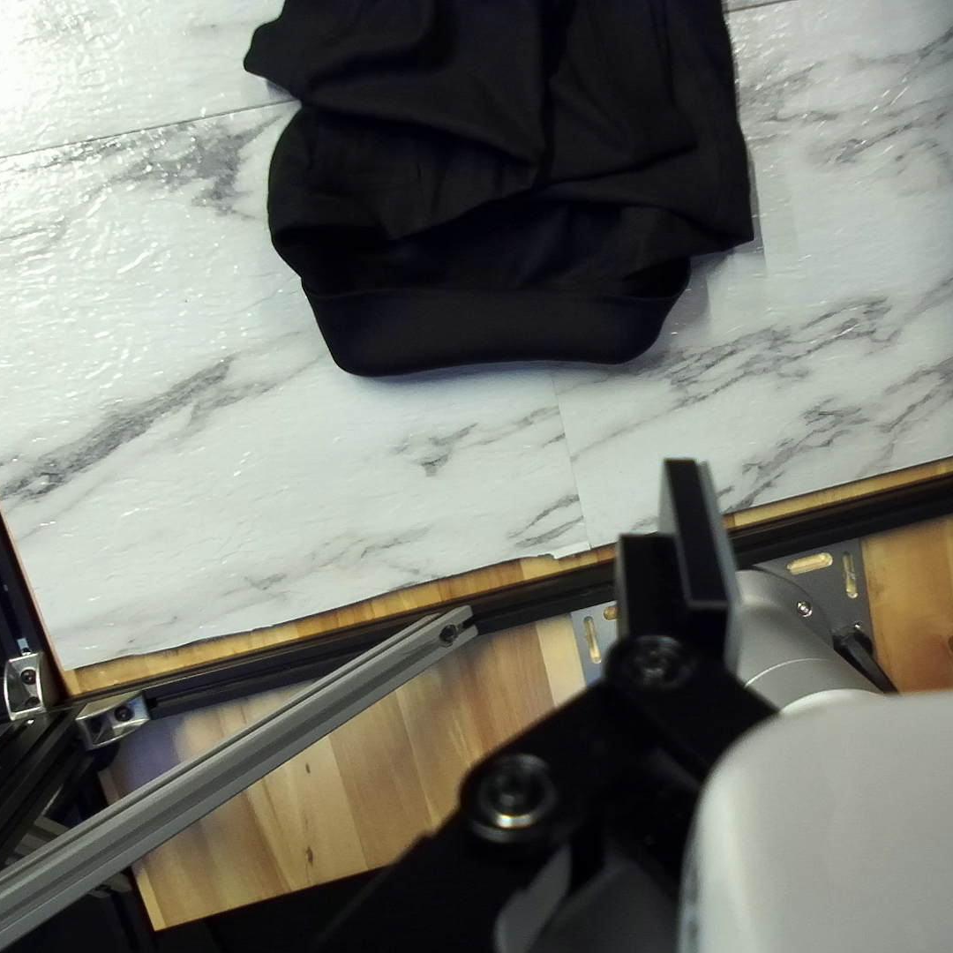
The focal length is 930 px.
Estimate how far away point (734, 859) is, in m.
0.067
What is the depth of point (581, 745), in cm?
9.9
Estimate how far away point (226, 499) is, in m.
0.516
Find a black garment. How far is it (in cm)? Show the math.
Position in the image: (509, 160)
Edge pixels: (270, 191), (746, 165)
Apparent span = √((746 − 270)² + (191 − 165)²) = 477 px
Physical span ≈ 25.1 cm
Distance = focal length × physical span ÷ apparent span = 930 × 25.1 ÷ 477 = 48.9 cm
